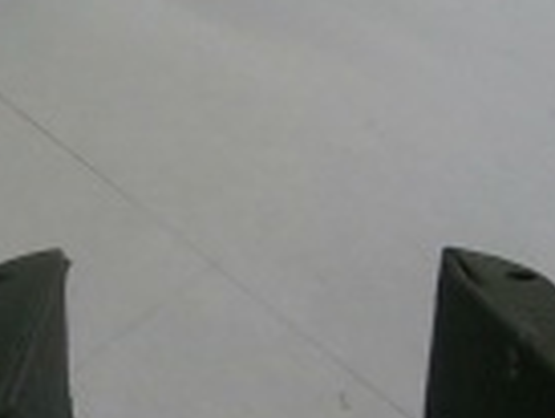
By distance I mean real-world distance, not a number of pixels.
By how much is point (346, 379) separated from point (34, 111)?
109 mm

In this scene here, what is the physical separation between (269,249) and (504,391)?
11.3 cm

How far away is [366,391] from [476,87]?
0.330 feet

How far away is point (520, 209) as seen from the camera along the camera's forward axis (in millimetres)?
210

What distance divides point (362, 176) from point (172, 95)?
5.5 cm

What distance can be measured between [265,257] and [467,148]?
0.062m

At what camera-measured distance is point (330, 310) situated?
187 mm

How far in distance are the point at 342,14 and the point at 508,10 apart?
47 mm

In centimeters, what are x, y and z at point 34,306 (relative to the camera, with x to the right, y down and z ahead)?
(-2.5, 1.0, 8.7)

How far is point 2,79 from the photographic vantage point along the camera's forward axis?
9.20 inches

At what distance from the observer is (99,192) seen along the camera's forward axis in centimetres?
20.7

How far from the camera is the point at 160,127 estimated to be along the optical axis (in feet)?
0.733

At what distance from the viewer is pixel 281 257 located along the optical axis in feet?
0.643

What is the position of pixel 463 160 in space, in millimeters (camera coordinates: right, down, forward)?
(44, -11, 220)

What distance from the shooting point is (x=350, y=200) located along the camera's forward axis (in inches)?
8.23

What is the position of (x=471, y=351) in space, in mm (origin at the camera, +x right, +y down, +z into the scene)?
(20, 15, 93)

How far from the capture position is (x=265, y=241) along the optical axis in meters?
0.199

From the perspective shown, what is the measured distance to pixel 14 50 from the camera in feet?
0.797
